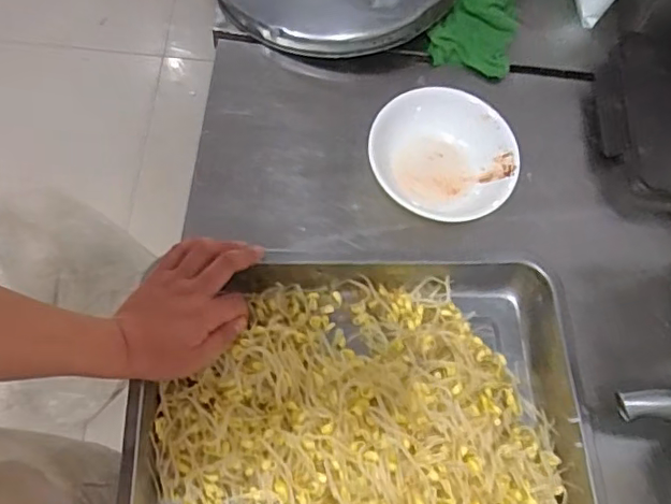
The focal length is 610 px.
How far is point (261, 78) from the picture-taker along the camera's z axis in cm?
70.4

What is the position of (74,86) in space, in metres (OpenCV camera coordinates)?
(-0.806, -0.510, 1.803)

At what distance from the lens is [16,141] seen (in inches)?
74.46

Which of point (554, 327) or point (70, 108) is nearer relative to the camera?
point (554, 327)

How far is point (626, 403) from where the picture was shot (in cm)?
54.9

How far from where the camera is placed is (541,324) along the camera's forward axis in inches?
23.58

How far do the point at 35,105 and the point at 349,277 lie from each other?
1670 mm

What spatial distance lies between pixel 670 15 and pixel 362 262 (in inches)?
20.85

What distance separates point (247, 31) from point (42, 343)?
18.10 inches

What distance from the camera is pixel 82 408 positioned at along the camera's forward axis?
4.286 ft

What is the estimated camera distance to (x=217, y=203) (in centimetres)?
63.2

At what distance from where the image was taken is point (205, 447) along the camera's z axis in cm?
51.0

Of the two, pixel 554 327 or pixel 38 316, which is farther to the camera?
pixel 554 327

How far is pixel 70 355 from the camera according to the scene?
0.440 meters

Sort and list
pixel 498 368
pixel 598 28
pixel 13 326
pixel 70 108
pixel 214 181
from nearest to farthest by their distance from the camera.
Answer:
1. pixel 13 326
2. pixel 498 368
3. pixel 214 181
4. pixel 598 28
5. pixel 70 108

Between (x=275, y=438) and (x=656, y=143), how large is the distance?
564 mm

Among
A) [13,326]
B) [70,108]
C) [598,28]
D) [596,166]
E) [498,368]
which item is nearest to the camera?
[13,326]

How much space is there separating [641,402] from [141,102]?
162.4 centimetres

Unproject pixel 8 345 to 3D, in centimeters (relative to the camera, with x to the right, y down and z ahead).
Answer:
(-22.5, 6.4, 40.4)

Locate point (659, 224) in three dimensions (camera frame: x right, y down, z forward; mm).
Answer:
(360, -32, 705)

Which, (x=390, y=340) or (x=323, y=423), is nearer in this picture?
(x=323, y=423)

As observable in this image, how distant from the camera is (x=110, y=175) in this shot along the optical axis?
1873 mm

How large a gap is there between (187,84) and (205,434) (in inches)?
57.70
